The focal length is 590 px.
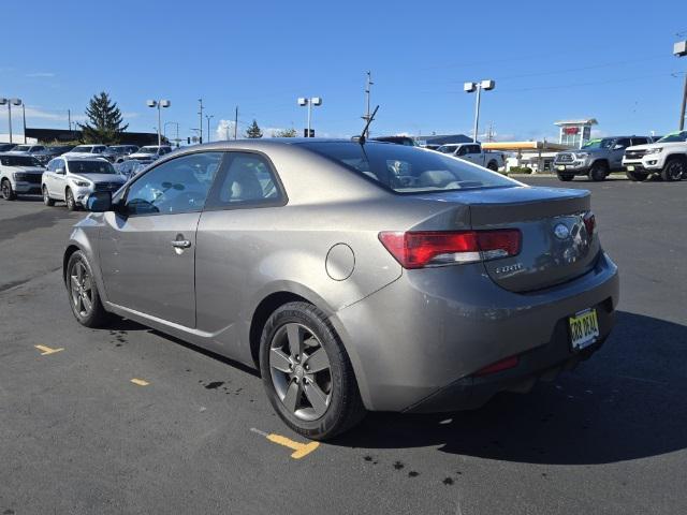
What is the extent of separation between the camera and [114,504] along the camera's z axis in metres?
2.62

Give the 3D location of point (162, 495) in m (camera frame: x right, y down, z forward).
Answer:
(-0.83, 1.09, 2.68)

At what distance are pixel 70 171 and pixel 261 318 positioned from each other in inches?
669

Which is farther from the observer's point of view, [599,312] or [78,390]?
[78,390]

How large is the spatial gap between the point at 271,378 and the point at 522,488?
145 centimetres

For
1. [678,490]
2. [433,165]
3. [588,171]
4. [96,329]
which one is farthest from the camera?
[588,171]

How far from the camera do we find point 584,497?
8.55 ft

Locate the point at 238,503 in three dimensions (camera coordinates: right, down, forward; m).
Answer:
(-0.47, 1.10, 2.62)

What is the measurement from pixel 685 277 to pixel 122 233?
20.2ft

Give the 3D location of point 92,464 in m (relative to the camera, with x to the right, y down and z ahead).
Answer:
(-1.26, 1.04, 2.95)

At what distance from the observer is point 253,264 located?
330 centimetres

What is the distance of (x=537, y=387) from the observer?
3842 millimetres

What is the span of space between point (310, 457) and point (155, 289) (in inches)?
71.0

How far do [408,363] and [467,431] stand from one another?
85cm

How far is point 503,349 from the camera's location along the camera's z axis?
105 inches

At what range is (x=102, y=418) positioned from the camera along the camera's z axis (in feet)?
11.3

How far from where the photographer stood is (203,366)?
429 centimetres

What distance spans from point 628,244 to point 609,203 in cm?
640

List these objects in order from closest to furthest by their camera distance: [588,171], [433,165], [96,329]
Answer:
[433,165] < [96,329] < [588,171]

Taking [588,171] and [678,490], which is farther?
[588,171]

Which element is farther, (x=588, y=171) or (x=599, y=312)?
(x=588, y=171)

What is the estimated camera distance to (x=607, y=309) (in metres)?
3.32

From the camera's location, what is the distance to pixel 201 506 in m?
2.60
